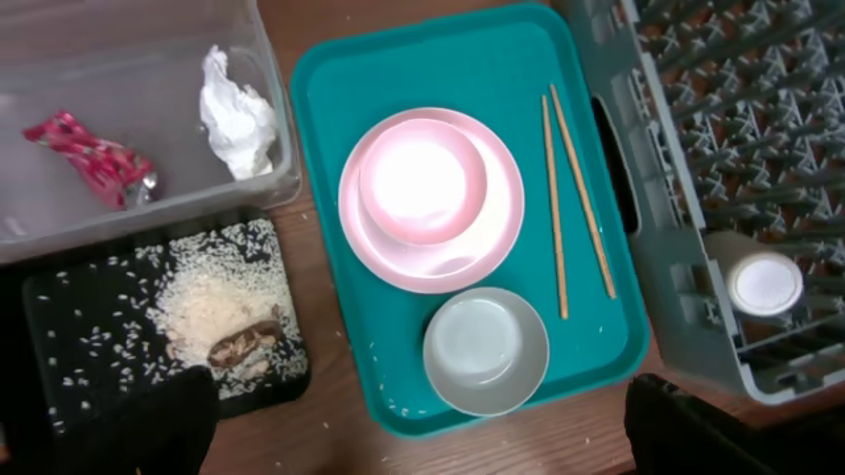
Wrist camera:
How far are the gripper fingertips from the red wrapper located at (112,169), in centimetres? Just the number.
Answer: 42.7
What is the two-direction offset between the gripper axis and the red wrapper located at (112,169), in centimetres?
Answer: 28.9 left, then 4.4 down
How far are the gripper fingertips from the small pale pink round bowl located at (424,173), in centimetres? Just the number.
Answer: 35.9
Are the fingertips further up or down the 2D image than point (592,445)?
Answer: up
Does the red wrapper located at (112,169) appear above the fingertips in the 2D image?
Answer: yes
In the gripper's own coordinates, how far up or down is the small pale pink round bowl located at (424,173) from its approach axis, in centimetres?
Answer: 6.1 down
